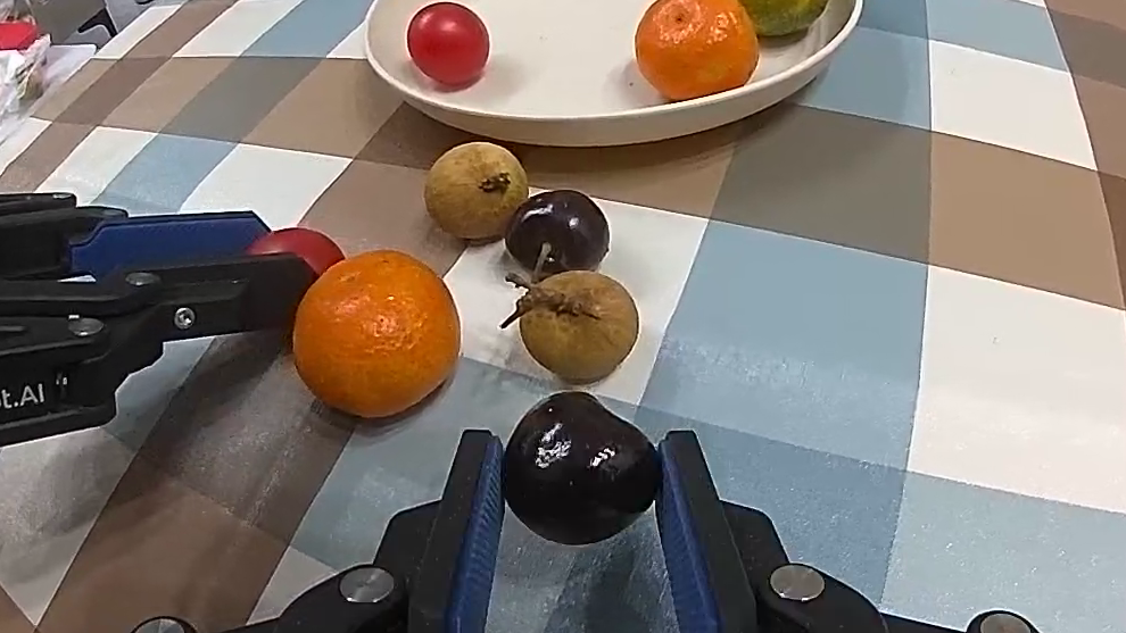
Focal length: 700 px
Please work out how wide the dark cherry is. Use centimeters. Use a full sentence. To fit around the dark cherry, the fingers should spread 2.8 cm.
